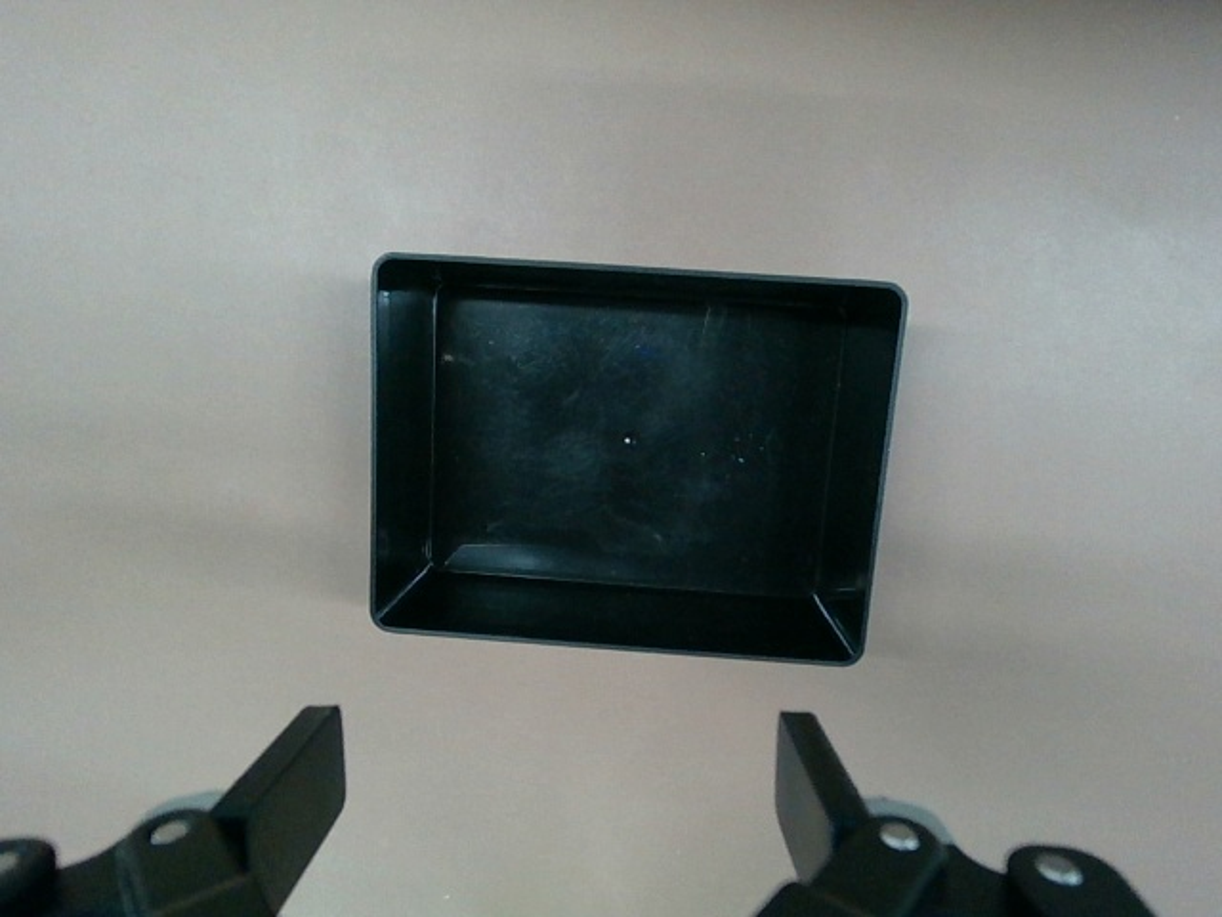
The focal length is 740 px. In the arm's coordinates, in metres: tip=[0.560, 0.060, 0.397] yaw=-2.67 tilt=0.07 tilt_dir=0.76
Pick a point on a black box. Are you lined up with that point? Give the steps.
Black box: at (634, 461)
Where the gripper would land: (630, 467)
Error right in the picture: about 0.004 m
Error up in the picture: about 0.005 m
Picture right, in the arm's axes = (cos(yaw), sin(yaw)) = (cos(-2.67), sin(-2.67)) = (-0.891, -0.454)
Picture up, in the arm's axes = (-sin(yaw), cos(yaw)) = (0.454, -0.891)
Move = error right * picture right + error up * picture up = 0.004 * (-0.891, -0.454) + 0.005 * (0.454, -0.891) = (-0.001, -0.006) m
New position = tip + move = (0.560, 0.060) + (-0.001, -0.006) = (0.559, 0.054) m
Distance to move = sqrt((-0.001)^2 + (-0.006)^2) = 0.006 m
Lined up (within 0.02 m)? 0.006 < 0.02, so yes
